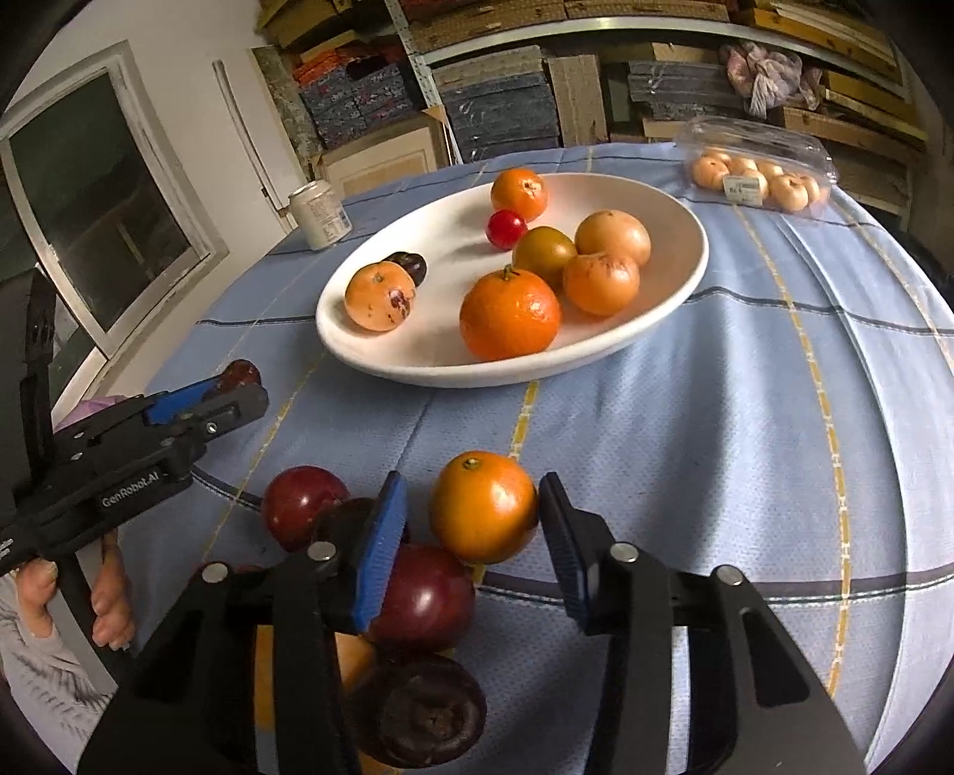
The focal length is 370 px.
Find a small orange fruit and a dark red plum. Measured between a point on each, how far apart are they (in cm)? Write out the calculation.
Small orange fruit: at (485, 507), depth ≈ 9.9 cm
Dark red plum: at (425, 600), depth ≈ 9.1 cm
Offset in the image plane ≈ 3.1 cm
Depth offset = 9.9 − 9.1 = 0.8 cm
Total distance = √(offset in the image plane² + depth offset²) = √(3.1² + 0.8²) = 3.2 cm
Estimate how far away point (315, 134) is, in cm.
126.4
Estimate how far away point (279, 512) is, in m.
0.122
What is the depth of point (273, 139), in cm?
110.0
